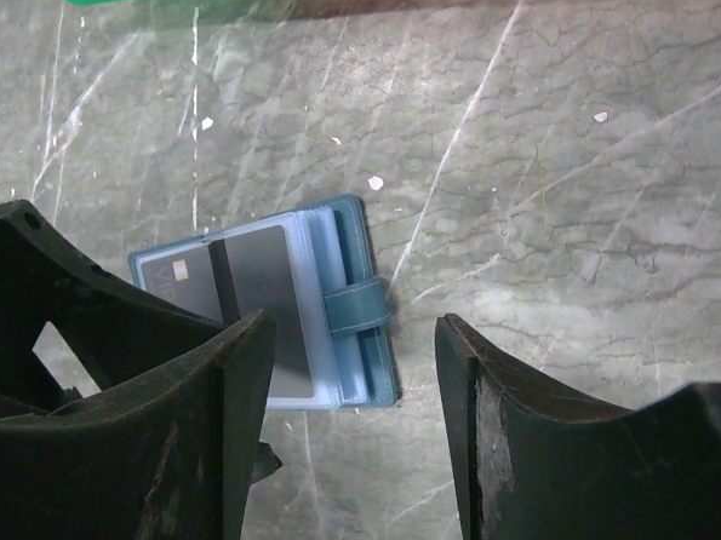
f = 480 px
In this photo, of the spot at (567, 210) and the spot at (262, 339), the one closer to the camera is the spot at (262, 339).
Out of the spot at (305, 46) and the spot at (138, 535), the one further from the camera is the spot at (305, 46).
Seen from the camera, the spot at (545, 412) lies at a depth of 70 mm.
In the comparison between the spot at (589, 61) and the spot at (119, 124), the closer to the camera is the spot at (589, 61).
